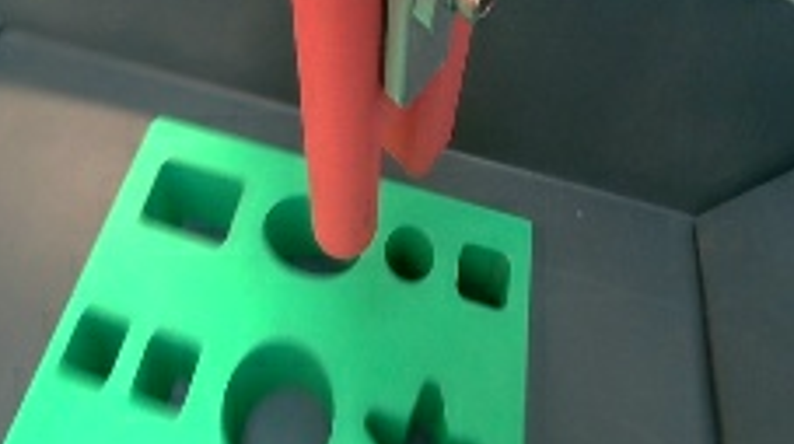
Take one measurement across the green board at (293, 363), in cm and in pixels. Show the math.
Actual size ~ 23.1 cm
Opposite edges: (48, 354), (524, 372)
Size in pixels = sqrt((524 - 48)**2 + (372 - 354)**2) = 476 px
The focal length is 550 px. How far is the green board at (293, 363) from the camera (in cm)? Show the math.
Depth = focal length * actual size / size in pixels = 550 * 23.1 / 476 = 26.7 cm
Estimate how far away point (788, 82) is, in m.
0.30
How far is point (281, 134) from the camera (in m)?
0.39
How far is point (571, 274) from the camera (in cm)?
34.1
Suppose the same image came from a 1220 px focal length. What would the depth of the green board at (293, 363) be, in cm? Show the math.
Depth = focal length * actual size / size in pixels = 1220 * 23.1 / 476 = 59.2 cm
